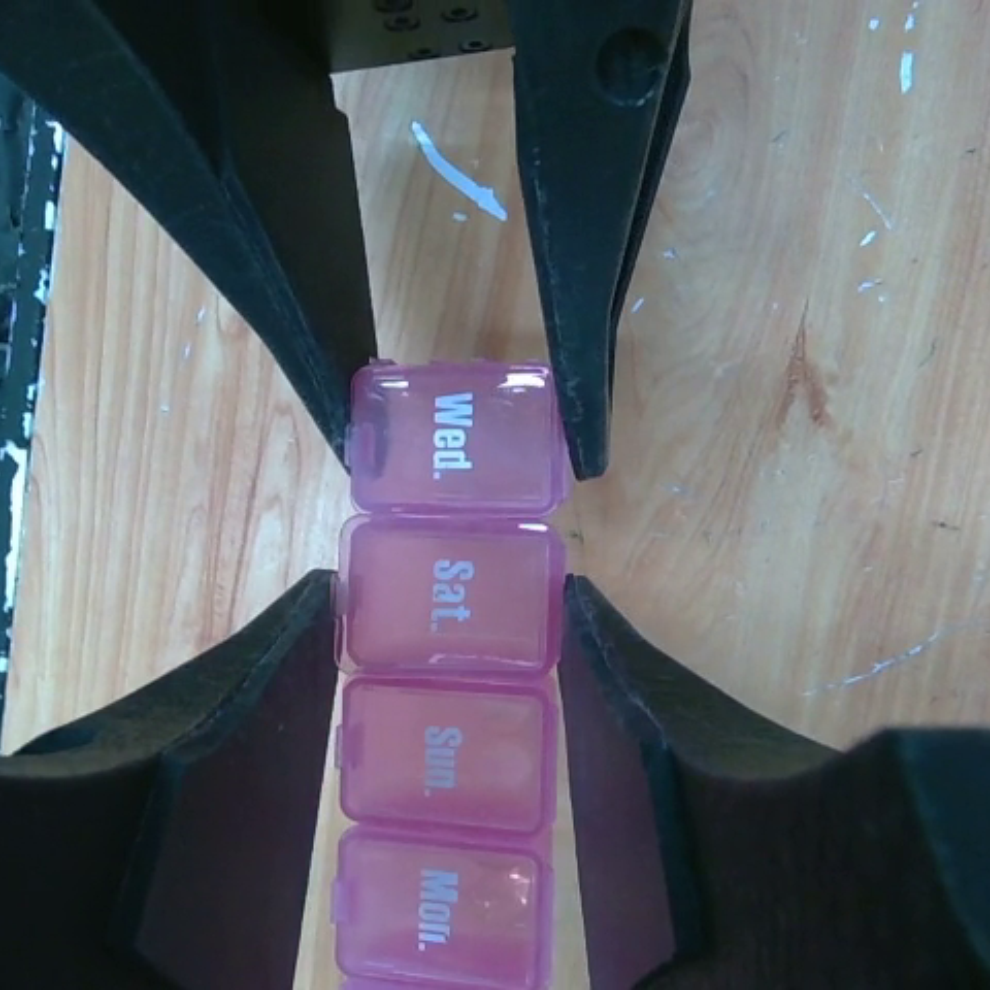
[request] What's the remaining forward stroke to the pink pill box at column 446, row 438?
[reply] 1.6cm
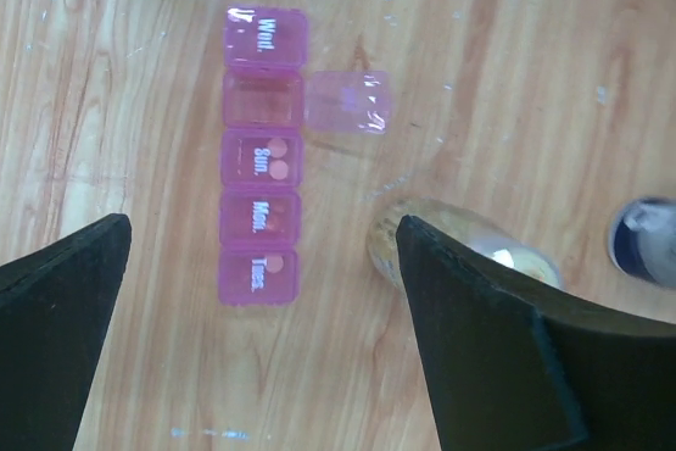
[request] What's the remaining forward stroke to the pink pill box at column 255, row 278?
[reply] 2.6cm
